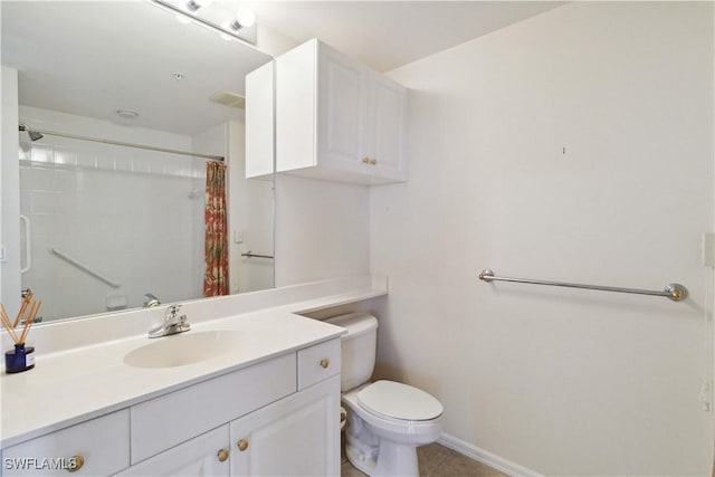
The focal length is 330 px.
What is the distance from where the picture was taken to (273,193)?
1778 millimetres

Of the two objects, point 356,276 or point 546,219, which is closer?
point 546,219

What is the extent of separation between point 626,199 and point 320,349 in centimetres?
141

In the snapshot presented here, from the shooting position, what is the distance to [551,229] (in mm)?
1567

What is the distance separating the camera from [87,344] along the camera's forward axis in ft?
3.82

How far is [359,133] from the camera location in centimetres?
175

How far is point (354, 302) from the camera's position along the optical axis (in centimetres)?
206

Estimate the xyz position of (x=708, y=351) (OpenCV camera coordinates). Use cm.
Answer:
(131, 42, 123)

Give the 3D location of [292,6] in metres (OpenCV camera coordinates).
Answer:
(-0.31, -1.09, 1.54)

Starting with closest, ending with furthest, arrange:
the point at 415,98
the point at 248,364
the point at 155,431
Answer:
the point at 155,431 < the point at 248,364 < the point at 415,98

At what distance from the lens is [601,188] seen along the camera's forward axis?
1.43 metres

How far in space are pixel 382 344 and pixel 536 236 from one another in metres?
1.20

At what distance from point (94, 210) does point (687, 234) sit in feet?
7.33

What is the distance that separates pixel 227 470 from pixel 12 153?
1.22m

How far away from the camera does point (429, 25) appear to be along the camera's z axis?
1675mm

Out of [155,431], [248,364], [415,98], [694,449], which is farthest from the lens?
[415,98]

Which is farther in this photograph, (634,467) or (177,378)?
(634,467)

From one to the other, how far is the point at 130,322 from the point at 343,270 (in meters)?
1.18

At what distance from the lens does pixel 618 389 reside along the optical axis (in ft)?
4.61

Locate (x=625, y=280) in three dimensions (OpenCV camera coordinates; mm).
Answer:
(1132, 180, 1389)

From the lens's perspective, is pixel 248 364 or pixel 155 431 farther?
pixel 248 364

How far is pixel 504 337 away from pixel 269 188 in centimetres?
147

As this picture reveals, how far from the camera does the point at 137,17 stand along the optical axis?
1.30 meters
